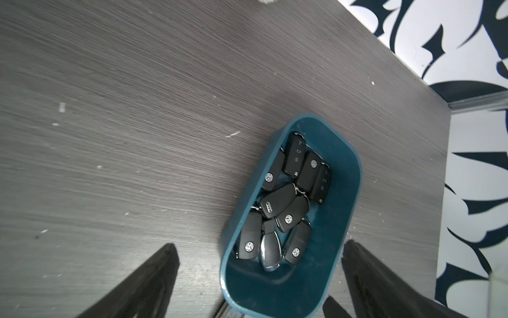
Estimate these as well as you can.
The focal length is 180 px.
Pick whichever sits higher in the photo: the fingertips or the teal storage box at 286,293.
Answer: the fingertips
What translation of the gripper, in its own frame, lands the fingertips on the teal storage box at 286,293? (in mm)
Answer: 45 millimetres right; 210 millimetres down; 89 millimetres forward
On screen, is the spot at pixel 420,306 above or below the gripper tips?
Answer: below
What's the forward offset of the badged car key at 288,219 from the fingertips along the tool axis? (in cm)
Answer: 14.3 centimetres
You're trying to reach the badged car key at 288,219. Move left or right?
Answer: right
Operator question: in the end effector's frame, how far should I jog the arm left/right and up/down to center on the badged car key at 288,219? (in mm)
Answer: 50 millimetres right; 124 millimetres down
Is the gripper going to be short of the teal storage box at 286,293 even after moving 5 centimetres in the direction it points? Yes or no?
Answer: yes
